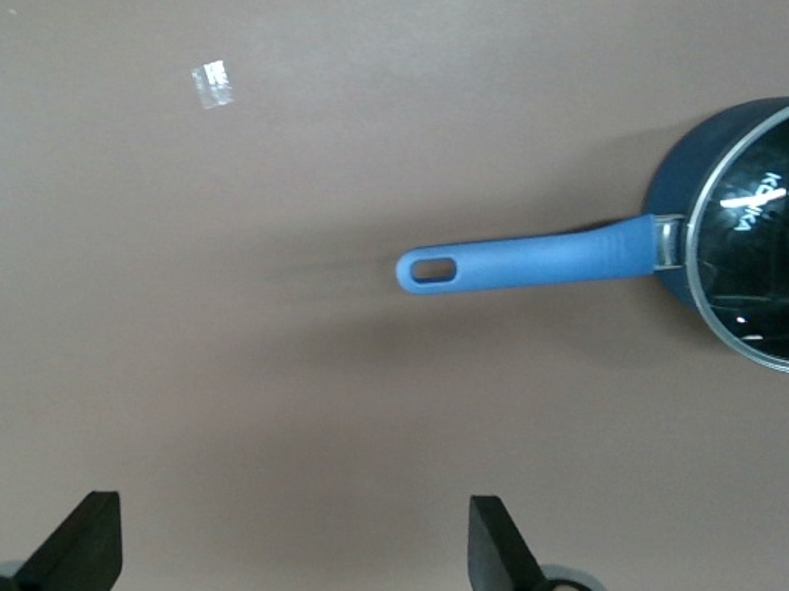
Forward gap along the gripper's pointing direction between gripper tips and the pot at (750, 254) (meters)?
0.209 m

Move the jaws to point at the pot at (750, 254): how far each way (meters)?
right by 0.270 m / up by 0.062 m

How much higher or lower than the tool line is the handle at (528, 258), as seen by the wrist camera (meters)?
up by 0.060 m

